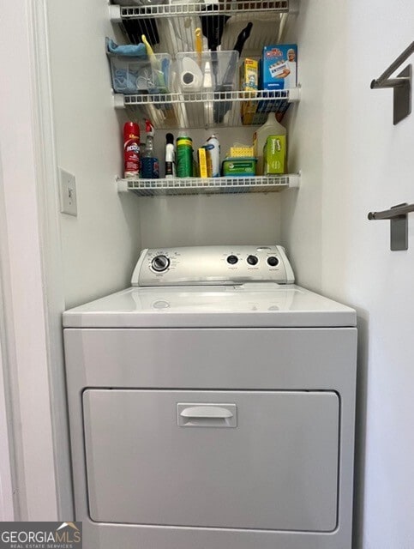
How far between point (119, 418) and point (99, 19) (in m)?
1.39

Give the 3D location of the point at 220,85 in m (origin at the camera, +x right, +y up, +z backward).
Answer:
(0.06, 0.81, -1.21)

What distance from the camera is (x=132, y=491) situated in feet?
2.51

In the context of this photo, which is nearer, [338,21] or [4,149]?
[4,149]

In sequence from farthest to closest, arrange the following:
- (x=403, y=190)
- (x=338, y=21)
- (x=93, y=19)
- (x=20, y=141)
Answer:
(x=93, y=19) → (x=338, y=21) → (x=20, y=141) → (x=403, y=190)

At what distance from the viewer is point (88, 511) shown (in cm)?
78

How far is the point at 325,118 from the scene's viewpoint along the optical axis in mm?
938

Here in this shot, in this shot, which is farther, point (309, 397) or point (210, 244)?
point (210, 244)

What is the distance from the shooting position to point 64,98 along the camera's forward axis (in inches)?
31.7

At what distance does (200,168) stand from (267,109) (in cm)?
43

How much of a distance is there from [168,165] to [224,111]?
378 mm

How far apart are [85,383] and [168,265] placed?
696 mm

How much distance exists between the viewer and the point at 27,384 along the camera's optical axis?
73 centimetres

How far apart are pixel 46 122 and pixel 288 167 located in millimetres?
1061

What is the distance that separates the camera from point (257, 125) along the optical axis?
1.53 m

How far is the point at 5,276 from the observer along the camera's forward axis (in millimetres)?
711

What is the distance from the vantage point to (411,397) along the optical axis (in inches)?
21.7

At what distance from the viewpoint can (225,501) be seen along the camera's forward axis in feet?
2.46

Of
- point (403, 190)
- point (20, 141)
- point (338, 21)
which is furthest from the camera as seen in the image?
point (338, 21)

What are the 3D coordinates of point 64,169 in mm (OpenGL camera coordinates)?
(-404, 298, -801)

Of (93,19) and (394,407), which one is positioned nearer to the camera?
(394,407)

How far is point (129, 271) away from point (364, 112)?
110cm

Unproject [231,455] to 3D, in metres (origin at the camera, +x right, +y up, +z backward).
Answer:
(0.06, -0.47, -0.74)
